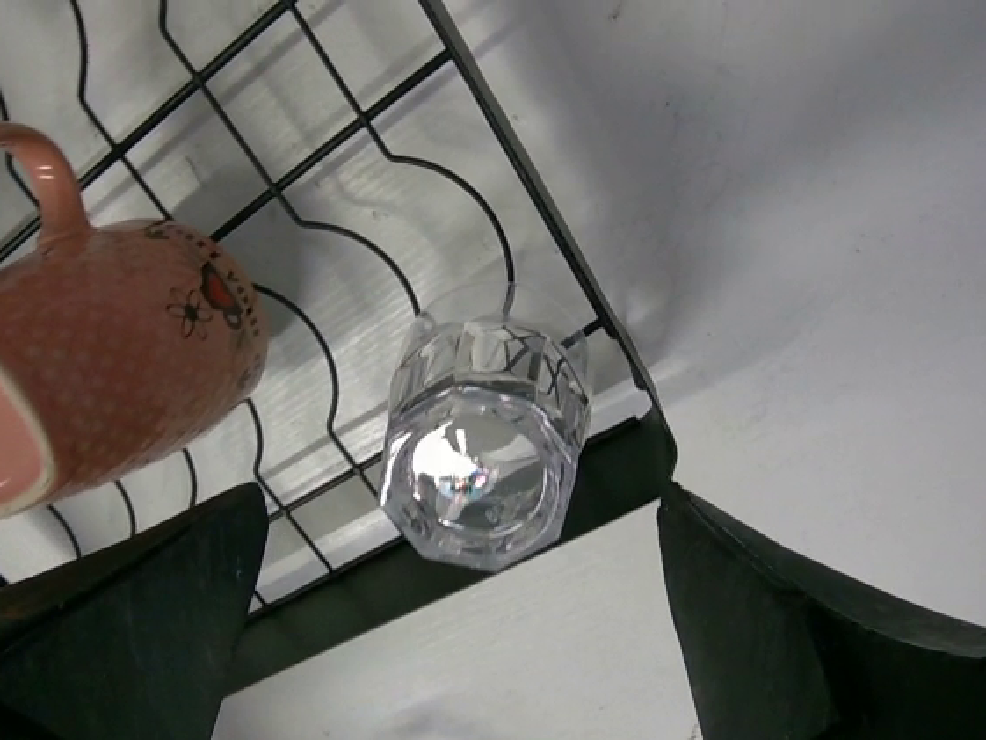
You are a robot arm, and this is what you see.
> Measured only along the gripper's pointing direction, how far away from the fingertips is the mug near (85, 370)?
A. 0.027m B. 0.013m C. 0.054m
A
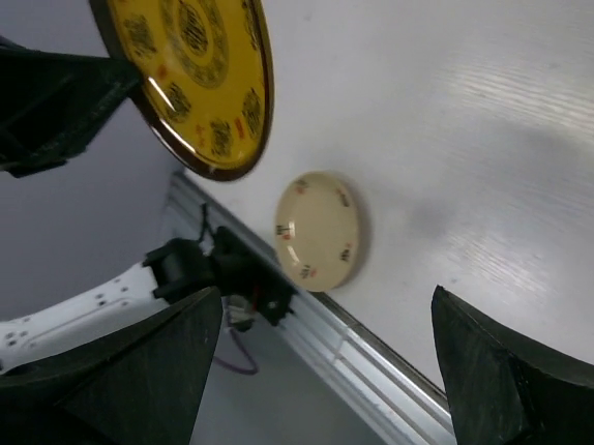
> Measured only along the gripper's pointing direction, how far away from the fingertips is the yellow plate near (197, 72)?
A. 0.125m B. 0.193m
A
